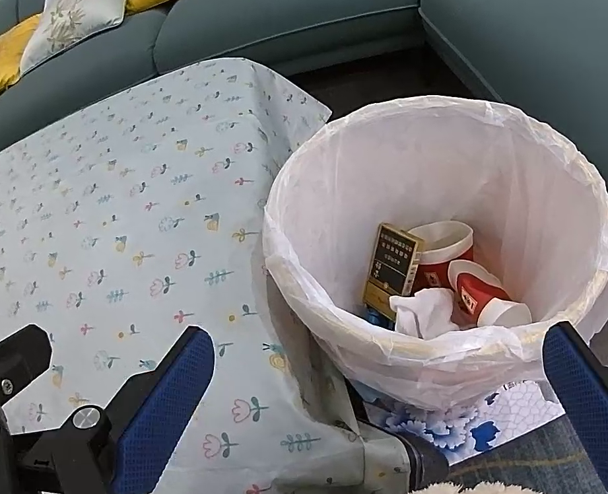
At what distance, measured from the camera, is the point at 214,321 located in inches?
11.04

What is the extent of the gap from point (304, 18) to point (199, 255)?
2.554ft

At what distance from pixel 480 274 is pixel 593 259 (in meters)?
0.17

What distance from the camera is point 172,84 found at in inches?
21.36

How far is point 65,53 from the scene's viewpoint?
0.98 meters

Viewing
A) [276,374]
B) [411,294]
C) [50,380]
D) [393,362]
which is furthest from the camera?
[411,294]

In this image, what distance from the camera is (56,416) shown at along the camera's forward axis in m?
0.26

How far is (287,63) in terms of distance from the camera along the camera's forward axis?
985mm

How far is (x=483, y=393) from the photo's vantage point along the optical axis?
230 millimetres

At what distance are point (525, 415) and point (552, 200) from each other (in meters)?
0.25

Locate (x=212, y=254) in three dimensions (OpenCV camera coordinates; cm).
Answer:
(-7.3, 0.7, 31.8)

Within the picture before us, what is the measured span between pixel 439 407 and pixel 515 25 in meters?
0.63

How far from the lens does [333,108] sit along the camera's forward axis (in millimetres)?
1150

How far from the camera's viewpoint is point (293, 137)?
0.60m

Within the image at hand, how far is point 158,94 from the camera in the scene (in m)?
0.53

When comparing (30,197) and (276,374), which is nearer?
(276,374)

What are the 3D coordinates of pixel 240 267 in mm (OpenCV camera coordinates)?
(-47, 15, 303)

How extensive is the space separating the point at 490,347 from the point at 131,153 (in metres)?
0.42

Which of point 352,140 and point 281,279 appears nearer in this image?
point 281,279

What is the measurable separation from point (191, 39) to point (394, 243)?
77.9 centimetres

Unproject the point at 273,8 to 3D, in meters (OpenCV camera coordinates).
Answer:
(-0.094, -0.562, 0.863)

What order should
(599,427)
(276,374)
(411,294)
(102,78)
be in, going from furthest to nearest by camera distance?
(102,78)
(411,294)
(276,374)
(599,427)
